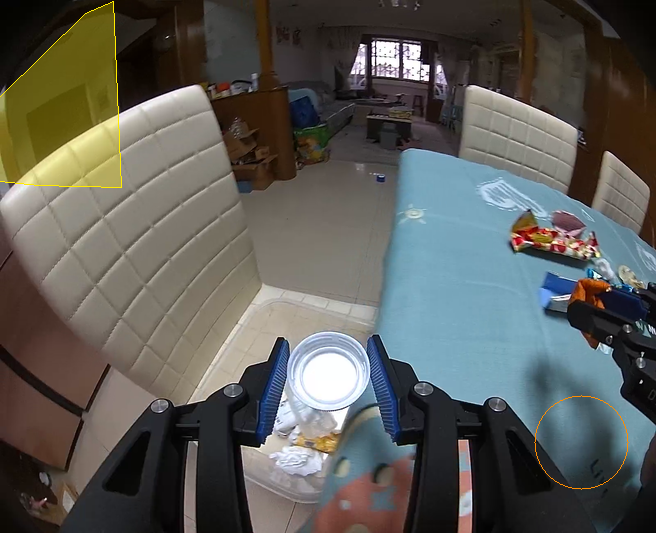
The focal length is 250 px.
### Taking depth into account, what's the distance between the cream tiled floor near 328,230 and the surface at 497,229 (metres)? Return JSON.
{"answer_m": 1.325}

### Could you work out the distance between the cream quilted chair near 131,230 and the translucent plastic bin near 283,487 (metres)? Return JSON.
{"answer_m": 0.436}

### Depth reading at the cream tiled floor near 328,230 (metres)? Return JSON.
{"answer_m": 1.564}

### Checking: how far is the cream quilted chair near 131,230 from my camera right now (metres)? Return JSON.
{"answer_m": 0.266}

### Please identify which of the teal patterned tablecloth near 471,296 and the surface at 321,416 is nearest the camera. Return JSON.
{"answer": "teal patterned tablecloth near 471,296"}

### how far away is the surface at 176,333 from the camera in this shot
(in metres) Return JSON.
{"answer_m": 0.376}

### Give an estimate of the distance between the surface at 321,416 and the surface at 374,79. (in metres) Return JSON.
{"answer_m": 6.034}

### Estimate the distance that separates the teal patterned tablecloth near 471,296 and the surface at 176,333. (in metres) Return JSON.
{"answer_m": 0.441}

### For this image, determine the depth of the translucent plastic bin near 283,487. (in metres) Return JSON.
{"answer_m": 0.280}

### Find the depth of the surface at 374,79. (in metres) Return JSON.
{"answer_m": 4.171}

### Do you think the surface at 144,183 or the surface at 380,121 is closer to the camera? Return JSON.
{"answer": "surface at 144,183"}

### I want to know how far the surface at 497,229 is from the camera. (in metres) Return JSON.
{"answer_m": 0.281}

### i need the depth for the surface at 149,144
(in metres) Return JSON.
{"answer_m": 0.256}

